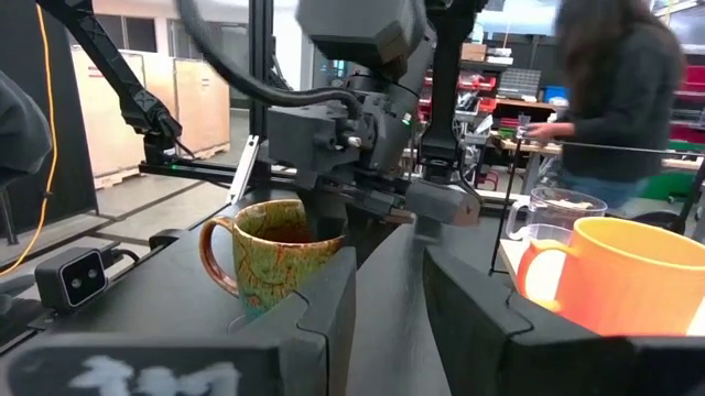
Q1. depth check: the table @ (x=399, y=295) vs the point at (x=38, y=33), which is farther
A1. Looks like the point at (x=38, y=33).

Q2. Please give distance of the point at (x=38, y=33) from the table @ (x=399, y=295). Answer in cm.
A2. They're about 276.3 cm apart.

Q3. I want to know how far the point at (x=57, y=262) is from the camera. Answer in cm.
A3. Looks like 32.7 cm.

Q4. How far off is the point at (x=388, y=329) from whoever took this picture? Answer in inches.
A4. 13.8 in, roughly.

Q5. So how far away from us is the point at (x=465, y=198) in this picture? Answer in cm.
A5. Approximately 23.3 cm.

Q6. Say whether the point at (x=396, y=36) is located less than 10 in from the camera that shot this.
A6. yes

